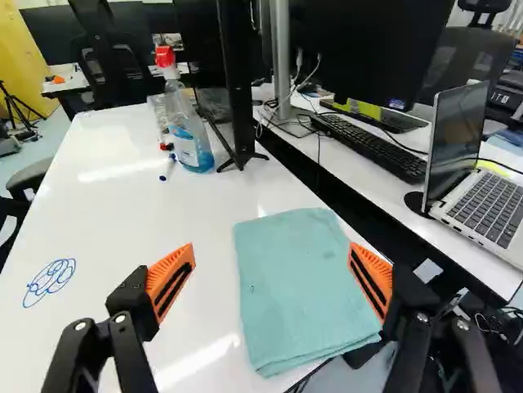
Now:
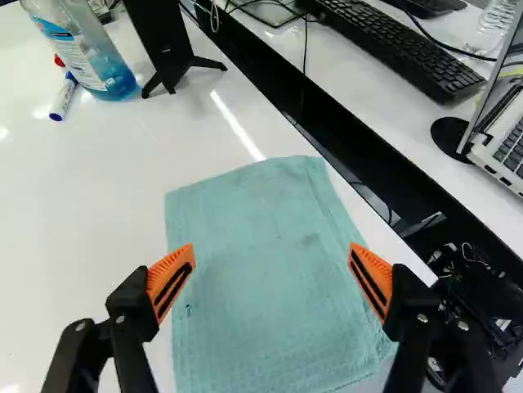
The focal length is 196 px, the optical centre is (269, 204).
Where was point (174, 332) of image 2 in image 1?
[241, 304]
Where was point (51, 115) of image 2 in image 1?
[160, 177]
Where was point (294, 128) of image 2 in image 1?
[314, 194]
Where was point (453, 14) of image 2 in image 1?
[417, 130]
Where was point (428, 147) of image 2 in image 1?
[403, 208]
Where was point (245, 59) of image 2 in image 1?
[278, 154]
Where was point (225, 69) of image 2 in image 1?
[268, 159]
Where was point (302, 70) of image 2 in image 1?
[317, 162]
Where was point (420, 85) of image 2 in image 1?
[394, 172]
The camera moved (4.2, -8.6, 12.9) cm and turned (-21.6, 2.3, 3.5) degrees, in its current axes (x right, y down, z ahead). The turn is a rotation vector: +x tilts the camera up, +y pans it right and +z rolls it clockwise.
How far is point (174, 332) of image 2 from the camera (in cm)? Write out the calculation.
Match in image 1: (241, 304)
Lens distortion: small
Without the rotation = (241, 304) rotated by (21.6, -2.3, -3.5) degrees = (240, 225)
Shift in y = 225 - 332 = -107 px
Pixels from centre = 225 - 204 = 21 px
Depth = (focal length × move down - pixels from centre × move ahead) / shift = (196 × (-8.6) - 21 × 12.9) / (-107) = (-1685.6 - 270.9) / (-107) = -1956.5 / (-107) = 18.3 cm
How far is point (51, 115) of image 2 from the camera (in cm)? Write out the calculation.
Match in image 1: (160, 177)
Lens distortion: too large to triangulate
Depth ≈ 29.6 cm
